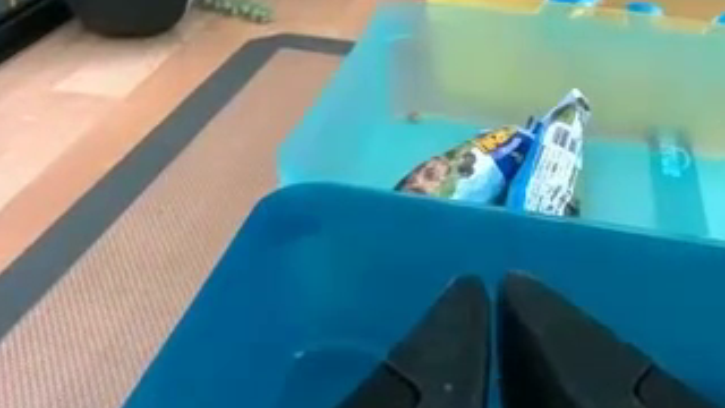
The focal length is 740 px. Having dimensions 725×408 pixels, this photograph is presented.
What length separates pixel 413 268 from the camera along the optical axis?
0.261 m

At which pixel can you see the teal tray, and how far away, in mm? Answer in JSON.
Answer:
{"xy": [418, 103], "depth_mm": 433}

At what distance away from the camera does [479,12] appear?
1.309ft

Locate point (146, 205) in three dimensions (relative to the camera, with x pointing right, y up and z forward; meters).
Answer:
(-0.105, 0.000, 0.363)

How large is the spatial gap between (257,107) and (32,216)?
144 mm

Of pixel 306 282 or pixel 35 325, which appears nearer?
pixel 306 282

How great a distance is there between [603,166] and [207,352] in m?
0.255

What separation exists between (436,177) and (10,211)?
8.04 inches

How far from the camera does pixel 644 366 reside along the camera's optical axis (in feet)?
0.238

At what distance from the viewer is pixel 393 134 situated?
16.46 inches

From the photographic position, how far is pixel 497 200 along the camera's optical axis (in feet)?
1.123

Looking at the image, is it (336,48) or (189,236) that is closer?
(189,236)

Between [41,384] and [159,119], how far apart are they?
19.8 centimetres

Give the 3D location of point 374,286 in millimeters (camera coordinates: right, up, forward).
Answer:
(5, -30, 270)

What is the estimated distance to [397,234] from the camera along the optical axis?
25.5 centimetres

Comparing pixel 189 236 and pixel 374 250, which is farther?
pixel 189 236

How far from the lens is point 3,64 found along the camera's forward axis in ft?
1.617

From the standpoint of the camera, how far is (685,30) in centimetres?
37.9
